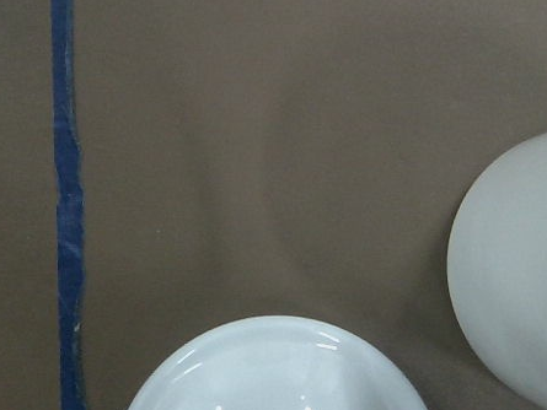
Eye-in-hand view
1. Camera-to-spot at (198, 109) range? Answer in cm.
about 20.1 cm
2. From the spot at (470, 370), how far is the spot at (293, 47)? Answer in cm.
about 12.9 cm
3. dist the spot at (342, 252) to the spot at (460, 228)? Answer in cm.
about 4.0 cm
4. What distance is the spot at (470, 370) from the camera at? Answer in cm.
about 19.9 cm
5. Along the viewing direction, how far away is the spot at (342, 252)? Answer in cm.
about 20.0 cm
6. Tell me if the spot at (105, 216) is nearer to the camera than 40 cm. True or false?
true
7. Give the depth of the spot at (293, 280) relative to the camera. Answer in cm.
about 19.9 cm
